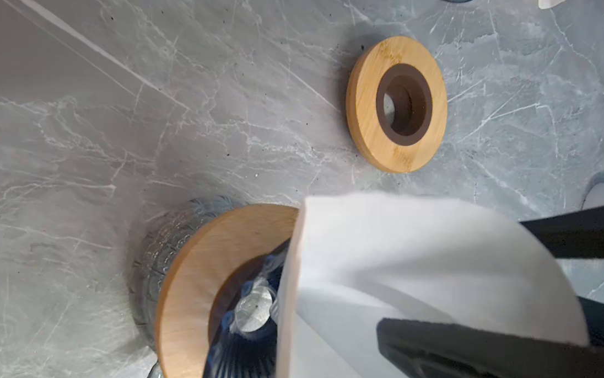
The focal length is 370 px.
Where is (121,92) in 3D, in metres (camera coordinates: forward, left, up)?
(0.229, 0.115, 0.057)

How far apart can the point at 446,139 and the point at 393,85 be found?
89 millimetres

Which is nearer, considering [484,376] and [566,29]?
[484,376]

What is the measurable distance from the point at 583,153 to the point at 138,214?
531 millimetres

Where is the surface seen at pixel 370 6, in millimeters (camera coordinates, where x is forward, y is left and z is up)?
(333, -55, 142)

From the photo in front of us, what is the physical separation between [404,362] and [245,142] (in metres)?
0.190

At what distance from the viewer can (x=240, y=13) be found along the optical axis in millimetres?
271

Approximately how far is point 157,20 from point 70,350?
20.4 cm

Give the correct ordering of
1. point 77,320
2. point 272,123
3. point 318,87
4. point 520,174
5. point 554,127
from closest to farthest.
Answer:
point 77,320 < point 272,123 < point 318,87 < point 520,174 < point 554,127

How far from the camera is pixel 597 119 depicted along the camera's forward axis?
20.39 inches

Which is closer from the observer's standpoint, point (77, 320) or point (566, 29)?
point (77, 320)

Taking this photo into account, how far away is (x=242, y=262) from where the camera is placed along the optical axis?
0.155 meters

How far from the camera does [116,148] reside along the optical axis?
0.743ft

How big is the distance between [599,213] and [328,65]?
22.9 cm

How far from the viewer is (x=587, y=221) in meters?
0.114

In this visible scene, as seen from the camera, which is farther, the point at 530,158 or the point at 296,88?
the point at 530,158

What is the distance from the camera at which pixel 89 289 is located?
21.7 centimetres

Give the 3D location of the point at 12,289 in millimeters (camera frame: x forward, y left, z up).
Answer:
(196, 169, -55)

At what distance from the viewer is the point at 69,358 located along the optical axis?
0.210 meters

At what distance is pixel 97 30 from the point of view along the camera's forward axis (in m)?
0.223

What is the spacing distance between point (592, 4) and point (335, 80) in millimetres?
394

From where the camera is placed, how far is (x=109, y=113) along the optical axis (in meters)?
0.225

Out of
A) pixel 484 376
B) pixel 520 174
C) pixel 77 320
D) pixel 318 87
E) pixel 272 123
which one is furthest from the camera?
pixel 520 174
